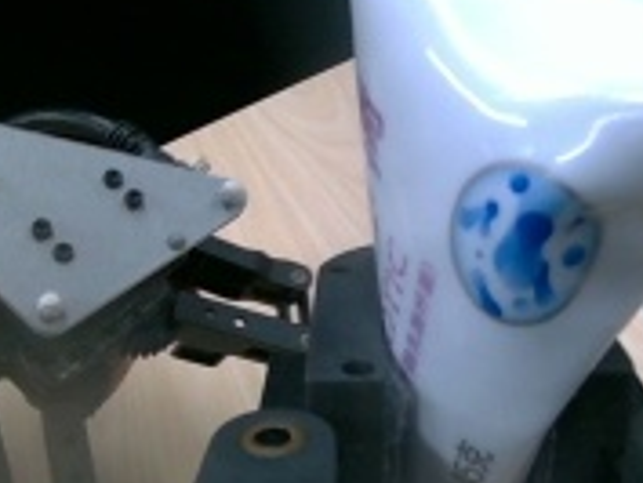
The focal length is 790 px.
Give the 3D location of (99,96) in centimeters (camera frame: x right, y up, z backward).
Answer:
(-21.4, 14.1, -78.5)

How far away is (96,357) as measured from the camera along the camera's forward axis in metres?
0.229

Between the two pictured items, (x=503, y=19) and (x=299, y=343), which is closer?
(x=503, y=19)

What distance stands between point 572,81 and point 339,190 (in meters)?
0.399

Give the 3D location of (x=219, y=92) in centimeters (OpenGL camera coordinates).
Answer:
(-10.4, 15.3, -82.7)

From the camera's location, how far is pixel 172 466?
333 millimetres

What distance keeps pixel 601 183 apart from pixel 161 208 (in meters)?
0.152

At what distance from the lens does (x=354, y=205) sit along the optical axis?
17.19 inches

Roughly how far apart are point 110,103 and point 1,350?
0.606 m

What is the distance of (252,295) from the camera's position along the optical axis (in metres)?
0.265

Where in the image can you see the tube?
[524,194]

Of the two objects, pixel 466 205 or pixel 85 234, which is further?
pixel 85 234

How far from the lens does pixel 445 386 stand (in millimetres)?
73

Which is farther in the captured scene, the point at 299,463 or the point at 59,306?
the point at 59,306

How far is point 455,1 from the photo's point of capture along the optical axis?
2.38 inches

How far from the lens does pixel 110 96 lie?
2.586ft

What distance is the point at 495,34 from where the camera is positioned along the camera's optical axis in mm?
58

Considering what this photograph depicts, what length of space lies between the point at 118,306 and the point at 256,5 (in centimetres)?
61.8
